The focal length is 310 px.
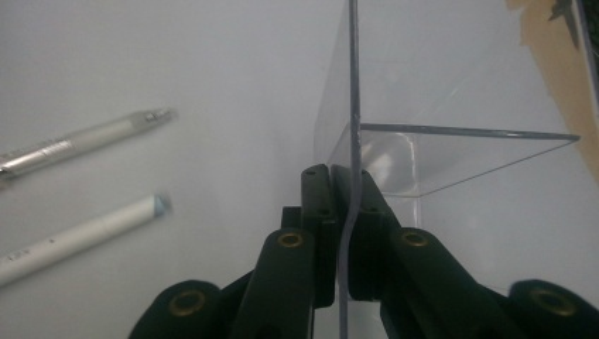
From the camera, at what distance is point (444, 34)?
27.0cm

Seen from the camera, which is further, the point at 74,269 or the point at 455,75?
the point at 455,75

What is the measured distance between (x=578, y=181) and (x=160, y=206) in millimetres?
326

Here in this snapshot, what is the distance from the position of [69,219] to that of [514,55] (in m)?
0.370

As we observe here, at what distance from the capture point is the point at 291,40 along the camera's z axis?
0.754 feet

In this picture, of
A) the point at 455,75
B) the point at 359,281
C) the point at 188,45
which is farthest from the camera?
the point at 455,75

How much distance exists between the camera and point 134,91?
0.626ft

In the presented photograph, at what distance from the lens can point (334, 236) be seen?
0.074 meters

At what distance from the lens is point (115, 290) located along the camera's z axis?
158mm

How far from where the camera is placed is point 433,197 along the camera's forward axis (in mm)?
220

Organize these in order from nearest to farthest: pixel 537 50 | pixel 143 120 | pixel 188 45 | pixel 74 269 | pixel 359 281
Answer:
pixel 359 281 < pixel 74 269 < pixel 143 120 < pixel 188 45 < pixel 537 50

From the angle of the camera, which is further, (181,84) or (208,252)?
(181,84)

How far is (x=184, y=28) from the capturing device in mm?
211

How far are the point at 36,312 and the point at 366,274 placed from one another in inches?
6.58

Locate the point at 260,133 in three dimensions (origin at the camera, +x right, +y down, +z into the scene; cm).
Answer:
(-2.6, -2.4, 20.2)

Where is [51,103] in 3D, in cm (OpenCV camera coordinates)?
(-14.4, -3.8, 17.7)

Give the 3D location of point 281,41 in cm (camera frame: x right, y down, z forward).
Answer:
(-1.3, -9.5, 22.7)

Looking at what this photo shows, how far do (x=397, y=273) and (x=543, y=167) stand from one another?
263mm

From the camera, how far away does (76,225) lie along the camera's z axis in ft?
0.532

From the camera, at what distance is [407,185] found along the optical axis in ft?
0.691

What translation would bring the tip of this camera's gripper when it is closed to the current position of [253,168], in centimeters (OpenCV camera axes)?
(-3.8, -0.7, 8.2)

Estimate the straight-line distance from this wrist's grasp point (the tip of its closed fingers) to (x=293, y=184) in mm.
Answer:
87

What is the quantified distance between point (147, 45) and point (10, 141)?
95mm

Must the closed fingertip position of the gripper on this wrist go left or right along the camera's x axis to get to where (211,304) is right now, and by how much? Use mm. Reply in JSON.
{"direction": "left", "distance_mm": 24}

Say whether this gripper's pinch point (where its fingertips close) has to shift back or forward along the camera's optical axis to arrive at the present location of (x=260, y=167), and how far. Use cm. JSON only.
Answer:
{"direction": "forward", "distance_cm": 8.3}

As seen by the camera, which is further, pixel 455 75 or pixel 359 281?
pixel 455 75

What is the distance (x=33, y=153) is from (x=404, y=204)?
0.223 metres
